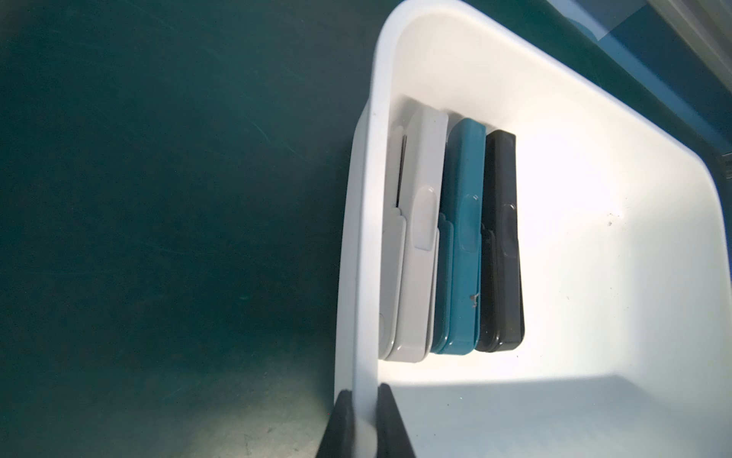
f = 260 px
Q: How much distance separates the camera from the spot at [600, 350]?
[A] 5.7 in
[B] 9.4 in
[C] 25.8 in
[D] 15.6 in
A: [B] 9.4 in
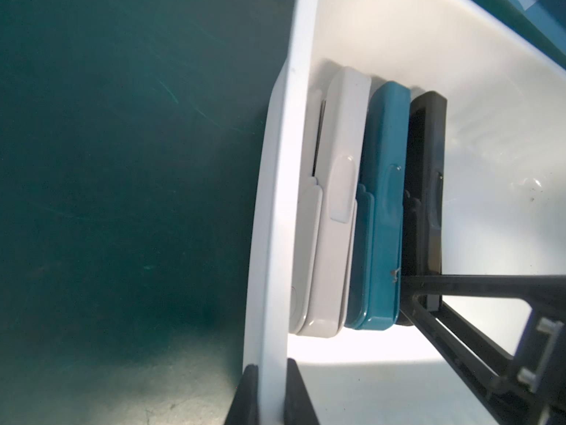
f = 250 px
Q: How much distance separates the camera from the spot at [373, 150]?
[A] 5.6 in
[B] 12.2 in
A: [A] 5.6 in
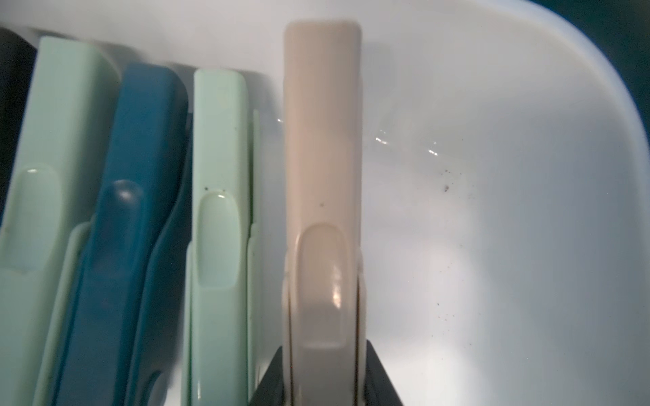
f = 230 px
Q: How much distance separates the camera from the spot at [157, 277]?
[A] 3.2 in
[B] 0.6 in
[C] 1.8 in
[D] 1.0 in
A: [A] 3.2 in
